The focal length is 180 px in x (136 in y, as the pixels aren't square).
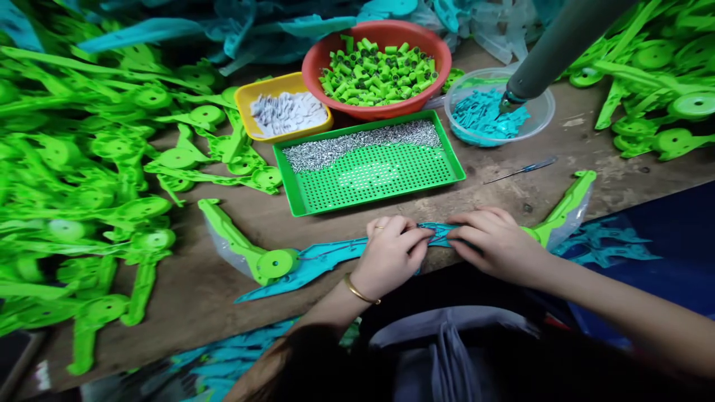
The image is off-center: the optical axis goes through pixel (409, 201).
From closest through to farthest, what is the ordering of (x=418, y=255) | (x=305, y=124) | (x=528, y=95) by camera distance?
(x=528, y=95)
(x=418, y=255)
(x=305, y=124)

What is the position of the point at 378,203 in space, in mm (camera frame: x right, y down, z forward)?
(-48, 5, 280)

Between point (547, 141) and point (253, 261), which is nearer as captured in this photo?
point (253, 261)

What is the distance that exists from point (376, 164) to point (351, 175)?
4.3 centimetres

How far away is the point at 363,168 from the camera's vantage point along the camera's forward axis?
0.276 metres

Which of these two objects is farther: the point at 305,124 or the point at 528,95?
the point at 305,124

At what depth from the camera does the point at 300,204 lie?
0.856ft

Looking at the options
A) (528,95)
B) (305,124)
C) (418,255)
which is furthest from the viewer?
(305,124)

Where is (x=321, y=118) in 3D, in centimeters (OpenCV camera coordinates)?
(-13.2, -16.5, 27.3)

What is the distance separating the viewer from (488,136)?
0.897ft

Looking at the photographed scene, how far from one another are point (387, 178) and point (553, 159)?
25.9 centimetres

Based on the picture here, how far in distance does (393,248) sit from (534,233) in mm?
193

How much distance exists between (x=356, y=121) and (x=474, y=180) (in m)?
0.225

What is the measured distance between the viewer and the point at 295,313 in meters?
0.262

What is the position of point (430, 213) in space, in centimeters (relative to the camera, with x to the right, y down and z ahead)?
(3.3, 2.5, 27.4)

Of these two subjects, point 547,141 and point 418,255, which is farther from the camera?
point 547,141

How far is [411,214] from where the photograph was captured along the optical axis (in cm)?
27.4

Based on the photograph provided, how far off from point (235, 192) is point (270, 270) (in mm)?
176

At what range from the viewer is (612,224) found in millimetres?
731

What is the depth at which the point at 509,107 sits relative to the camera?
19.2cm

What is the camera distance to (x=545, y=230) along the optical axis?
0.245m

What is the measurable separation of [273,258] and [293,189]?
12.6cm

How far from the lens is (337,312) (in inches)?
7.81
